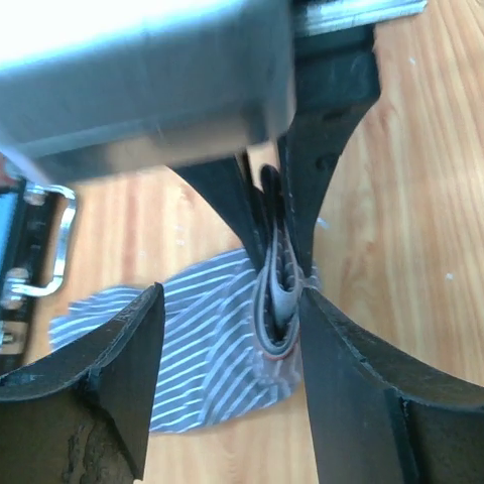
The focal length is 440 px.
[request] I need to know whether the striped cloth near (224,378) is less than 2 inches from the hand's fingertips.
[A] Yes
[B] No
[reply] [B]
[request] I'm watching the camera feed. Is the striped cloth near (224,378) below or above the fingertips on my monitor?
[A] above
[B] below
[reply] [B]
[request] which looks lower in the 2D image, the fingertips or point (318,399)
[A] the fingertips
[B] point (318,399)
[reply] [B]
